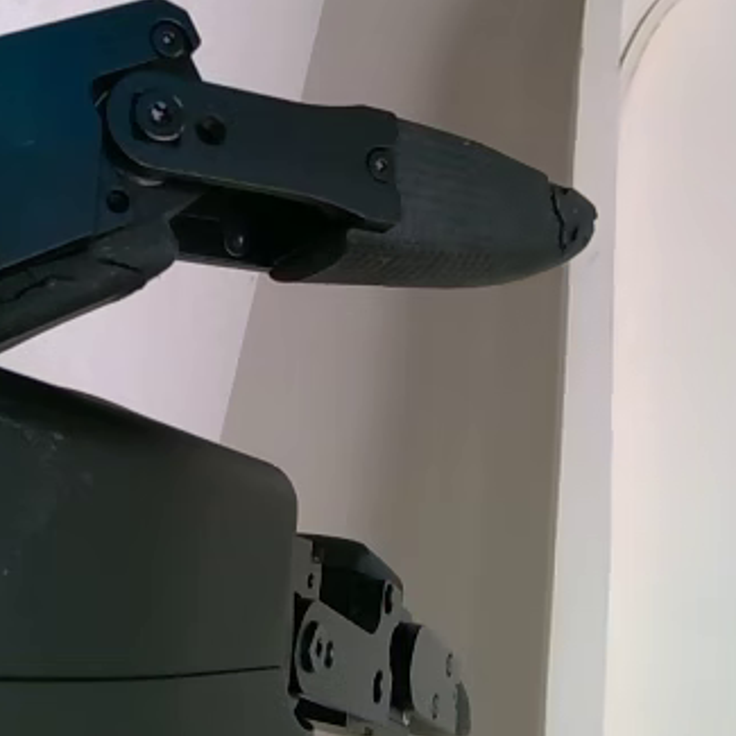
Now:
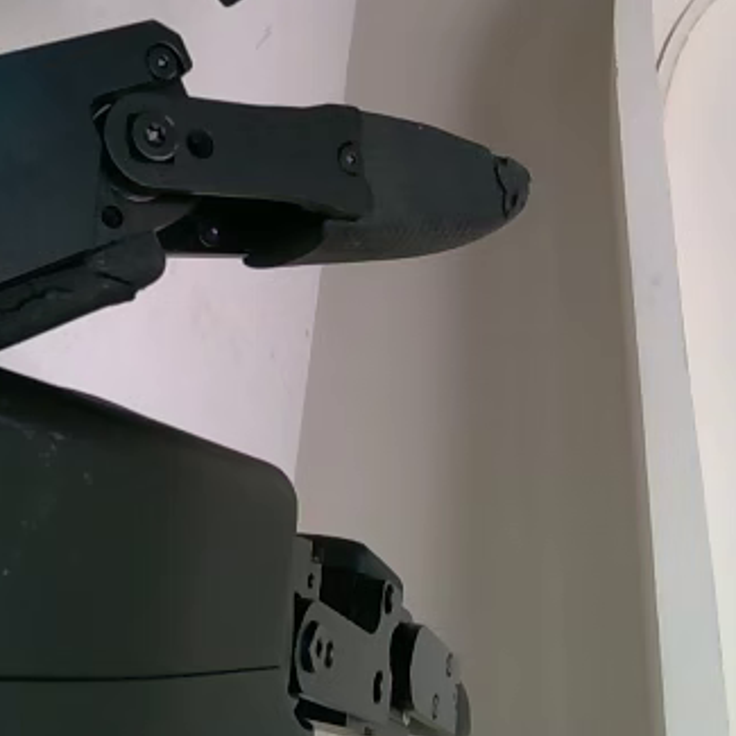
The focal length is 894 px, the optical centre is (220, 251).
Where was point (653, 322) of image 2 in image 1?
[584, 296]
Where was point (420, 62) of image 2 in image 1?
[394, 23]
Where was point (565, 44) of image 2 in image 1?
[537, 19]
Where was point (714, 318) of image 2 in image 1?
[646, 299]
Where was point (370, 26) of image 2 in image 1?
out of view
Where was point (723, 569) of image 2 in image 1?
[624, 535]
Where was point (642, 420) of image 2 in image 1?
[561, 387]
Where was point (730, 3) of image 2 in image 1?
out of view
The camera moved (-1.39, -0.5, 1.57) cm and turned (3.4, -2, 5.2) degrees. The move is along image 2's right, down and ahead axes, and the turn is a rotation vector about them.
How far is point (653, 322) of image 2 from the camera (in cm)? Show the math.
Match in image 1: (584, 296)
Lens distortion: small
Corrected for the turn = (584, 296) rotated by (-3.4, 2, -5.2) degrees = (627, 315)
Parallax in x = 627 - 653 = -26 px
Pixels from centre = 627 - 220 = 407 px
Depth = (focal length × move right - pixels from centre × move ahead) / parallax = (894 × (-1.39) - 407 × 1.57) / (-26) = (-1242.66 - 638.99) / (-26) = -1881.65 / (-26) = 72.4 cm
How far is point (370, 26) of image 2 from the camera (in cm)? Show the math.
Match in image 1: out of view, so can't triangulate
Depth by eye ≈ 115.2 cm
